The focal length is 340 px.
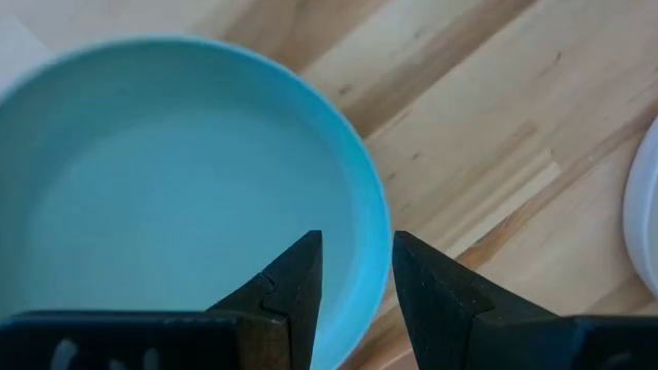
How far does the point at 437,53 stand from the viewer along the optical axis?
0.17 metres

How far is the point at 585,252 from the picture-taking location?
0.677 ft

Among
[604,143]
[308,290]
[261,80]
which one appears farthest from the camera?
[604,143]

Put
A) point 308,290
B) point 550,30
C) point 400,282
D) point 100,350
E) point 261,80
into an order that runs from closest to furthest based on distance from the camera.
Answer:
point 100,350
point 308,290
point 400,282
point 261,80
point 550,30

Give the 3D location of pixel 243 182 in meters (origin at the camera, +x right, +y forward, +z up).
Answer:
(-0.041, 0.164, 0.001)

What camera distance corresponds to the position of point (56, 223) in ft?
0.51

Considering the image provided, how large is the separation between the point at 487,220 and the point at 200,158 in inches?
6.20

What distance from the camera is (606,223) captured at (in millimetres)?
204

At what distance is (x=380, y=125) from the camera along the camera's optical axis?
169mm

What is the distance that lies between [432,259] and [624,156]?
18.9cm

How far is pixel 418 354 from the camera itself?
0.275 ft

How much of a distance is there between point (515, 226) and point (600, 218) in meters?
0.06

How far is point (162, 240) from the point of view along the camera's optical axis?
0.16 metres

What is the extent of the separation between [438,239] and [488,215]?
0.105 feet

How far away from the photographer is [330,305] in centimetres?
18.2

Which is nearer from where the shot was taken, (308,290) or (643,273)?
(308,290)

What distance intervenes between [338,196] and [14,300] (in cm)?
15.9

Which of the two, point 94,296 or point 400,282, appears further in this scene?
point 94,296

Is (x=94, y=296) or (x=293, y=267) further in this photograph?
(x=94, y=296)

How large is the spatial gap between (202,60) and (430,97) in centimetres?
10.9

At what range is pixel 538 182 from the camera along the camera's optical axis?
0.19 metres

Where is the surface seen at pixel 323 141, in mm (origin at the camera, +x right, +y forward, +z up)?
(-3, 160, 20)

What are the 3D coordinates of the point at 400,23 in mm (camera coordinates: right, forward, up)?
(34, 159, 77)
